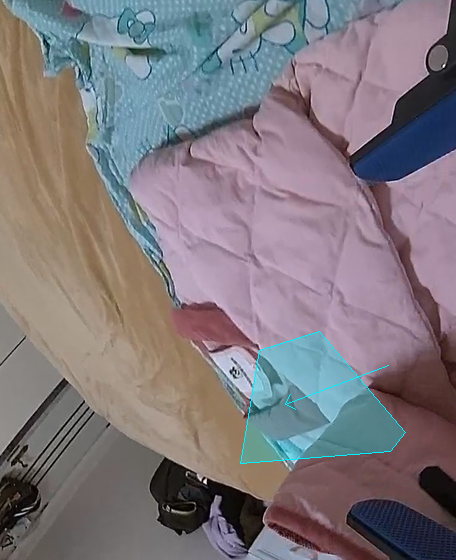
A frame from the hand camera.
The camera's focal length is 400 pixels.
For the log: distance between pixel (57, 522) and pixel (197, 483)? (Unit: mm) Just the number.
1800
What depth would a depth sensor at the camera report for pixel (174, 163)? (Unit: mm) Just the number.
313
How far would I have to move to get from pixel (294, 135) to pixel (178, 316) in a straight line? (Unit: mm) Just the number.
297
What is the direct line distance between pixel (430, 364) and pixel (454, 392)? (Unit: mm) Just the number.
50
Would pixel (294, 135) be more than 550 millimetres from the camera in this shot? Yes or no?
No.
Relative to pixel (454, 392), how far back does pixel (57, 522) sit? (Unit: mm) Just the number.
2450
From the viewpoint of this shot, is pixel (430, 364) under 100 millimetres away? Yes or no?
No.
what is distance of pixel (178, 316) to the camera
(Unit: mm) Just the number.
483
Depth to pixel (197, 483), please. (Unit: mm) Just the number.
2004
